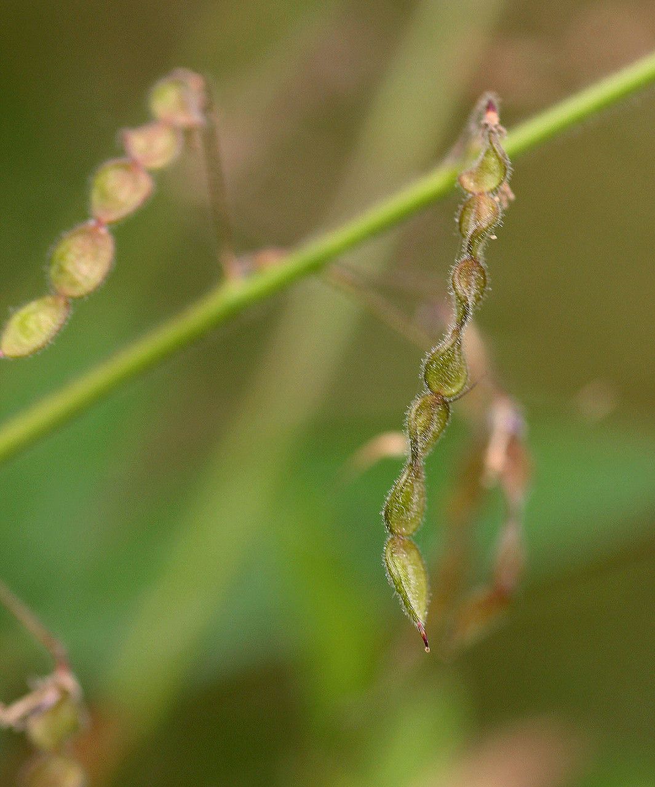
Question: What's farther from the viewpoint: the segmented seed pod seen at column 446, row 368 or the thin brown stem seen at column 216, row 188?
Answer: thin brown stem

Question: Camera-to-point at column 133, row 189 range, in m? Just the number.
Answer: 0.089

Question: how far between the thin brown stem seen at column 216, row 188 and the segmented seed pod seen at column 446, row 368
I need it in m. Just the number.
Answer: 0.027

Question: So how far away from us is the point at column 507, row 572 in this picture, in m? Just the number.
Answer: 0.103

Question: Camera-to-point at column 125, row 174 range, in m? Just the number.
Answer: 0.089

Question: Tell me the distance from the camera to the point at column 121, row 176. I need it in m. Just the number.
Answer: 0.089

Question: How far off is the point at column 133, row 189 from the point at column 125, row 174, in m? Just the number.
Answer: 0.001

